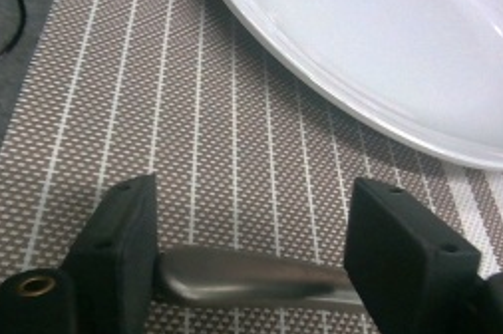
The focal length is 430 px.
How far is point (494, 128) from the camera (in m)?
0.181
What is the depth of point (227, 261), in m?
0.095
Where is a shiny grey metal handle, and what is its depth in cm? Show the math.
Pixel: (207, 277)
Edge pixels: (259, 256), (259, 306)
Size in the image = 306 − 256 = 50 px
Actual size ≈ 1.1 cm
Distance from the camera = focal length × actual size ÷ size in the image = 430 × 1.1 ÷ 50 = 9.5 cm
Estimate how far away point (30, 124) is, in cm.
11.6
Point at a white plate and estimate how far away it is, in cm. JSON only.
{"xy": [408, 34], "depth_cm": 20.8}
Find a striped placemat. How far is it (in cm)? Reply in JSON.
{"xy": [158, 92], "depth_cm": 13.8}
